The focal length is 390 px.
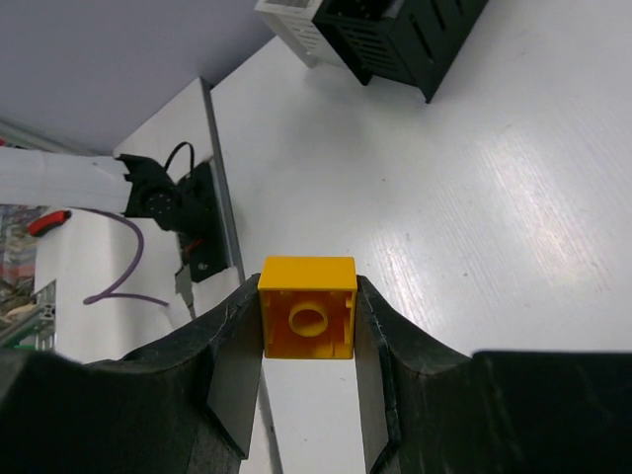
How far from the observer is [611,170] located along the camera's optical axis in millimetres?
349

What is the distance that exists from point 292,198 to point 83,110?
19.31 inches

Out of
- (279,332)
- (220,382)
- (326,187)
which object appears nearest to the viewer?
(220,382)

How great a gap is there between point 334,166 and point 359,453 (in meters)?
0.343

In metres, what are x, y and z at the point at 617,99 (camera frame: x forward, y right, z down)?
(0.361, 0.276, -0.128)

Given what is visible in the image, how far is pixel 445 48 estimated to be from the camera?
439 millimetres

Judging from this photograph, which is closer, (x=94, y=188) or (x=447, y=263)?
(x=447, y=263)

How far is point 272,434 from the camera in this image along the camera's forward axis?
0.470m

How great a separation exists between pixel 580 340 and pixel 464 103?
272mm

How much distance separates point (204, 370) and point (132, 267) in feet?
2.304

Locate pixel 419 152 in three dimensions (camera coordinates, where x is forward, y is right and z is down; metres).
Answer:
(0.458, 0.113, -0.097)

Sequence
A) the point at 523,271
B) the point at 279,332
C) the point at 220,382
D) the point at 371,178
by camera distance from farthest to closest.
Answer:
the point at 371,178, the point at 523,271, the point at 279,332, the point at 220,382

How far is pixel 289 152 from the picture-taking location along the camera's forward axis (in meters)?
0.570

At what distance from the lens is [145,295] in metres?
0.677

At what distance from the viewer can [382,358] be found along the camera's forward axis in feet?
0.238

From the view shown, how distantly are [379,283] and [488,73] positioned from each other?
26.8 centimetres

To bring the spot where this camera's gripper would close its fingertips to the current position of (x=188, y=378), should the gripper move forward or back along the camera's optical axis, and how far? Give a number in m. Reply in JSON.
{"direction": "back", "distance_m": 0.085}

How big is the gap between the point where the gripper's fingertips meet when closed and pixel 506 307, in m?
0.287

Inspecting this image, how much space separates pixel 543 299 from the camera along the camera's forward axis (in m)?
0.353

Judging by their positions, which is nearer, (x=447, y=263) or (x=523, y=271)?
(x=523, y=271)

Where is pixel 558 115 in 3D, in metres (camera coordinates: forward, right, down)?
(0.385, 0.235, -0.120)

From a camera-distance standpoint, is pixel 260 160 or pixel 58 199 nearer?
pixel 58 199

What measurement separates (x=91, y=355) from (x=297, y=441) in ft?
1.592

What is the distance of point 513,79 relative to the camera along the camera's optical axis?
41.9 centimetres

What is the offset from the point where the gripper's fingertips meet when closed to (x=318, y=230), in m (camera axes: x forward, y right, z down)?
(0.358, -0.002, -0.024)

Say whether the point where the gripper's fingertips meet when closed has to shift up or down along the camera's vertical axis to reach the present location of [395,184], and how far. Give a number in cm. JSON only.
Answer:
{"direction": "up", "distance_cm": 7.9}

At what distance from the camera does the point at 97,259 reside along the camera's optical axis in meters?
0.787
